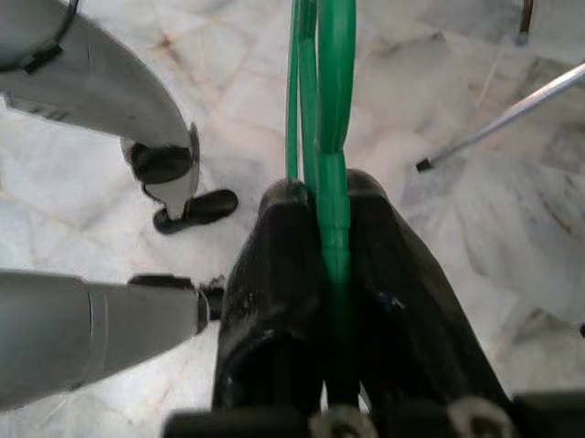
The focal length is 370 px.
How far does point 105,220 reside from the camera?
2.901 ft

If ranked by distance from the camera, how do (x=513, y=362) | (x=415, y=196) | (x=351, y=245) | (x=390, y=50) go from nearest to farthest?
(x=351, y=245), (x=513, y=362), (x=415, y=196), (x=390, y=50)

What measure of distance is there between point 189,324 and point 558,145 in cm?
93.6

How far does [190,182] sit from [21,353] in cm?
47.2

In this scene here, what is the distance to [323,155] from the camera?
70 millimetres

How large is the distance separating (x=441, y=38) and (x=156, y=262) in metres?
0.927

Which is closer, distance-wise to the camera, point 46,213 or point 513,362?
point 513,362

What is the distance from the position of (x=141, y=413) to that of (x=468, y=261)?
74.2cm

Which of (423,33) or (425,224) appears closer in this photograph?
(425,224)

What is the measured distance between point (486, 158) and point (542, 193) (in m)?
0.148

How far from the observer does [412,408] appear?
0.198 feet

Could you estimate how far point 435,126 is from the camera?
0.903m

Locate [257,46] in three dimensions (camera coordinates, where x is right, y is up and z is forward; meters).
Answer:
(-0.097, 0.468, 1.017)

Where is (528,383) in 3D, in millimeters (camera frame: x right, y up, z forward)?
(455, -324, 710)

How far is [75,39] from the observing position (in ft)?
0.976

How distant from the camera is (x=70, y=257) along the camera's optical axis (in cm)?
85.7

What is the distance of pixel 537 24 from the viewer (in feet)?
3.257

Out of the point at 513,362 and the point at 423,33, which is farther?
the point at 423,33

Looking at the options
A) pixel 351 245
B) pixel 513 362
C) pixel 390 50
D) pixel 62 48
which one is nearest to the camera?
pixel 351 245

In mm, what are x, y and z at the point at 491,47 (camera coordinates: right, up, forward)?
(526, 445, 973)

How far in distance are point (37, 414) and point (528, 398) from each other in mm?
940

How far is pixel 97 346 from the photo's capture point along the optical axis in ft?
0.899

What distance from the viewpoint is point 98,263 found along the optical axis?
0.840m
